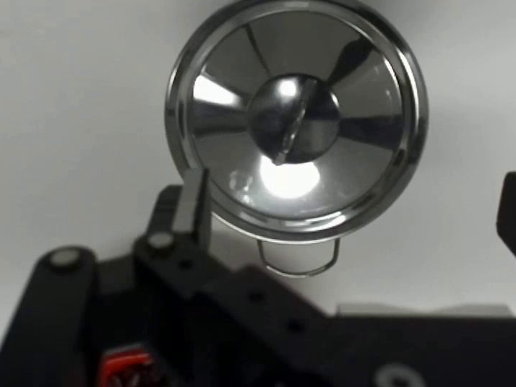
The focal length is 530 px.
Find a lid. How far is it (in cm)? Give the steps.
Position in the image: (224, 156)
Endpoints: (200, 25), (393, 202)
Apparent span = sqrt((393 - 200)**2 + (202 - 25)**2) = 262 px
Physical span ~ 10.1 cm
Depth = focal length * physical span / apparent span = 530 * 10.1 / 262 = 20.4 cm
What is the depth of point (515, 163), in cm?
27.5
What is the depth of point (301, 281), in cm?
29.2
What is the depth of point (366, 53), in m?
0.196
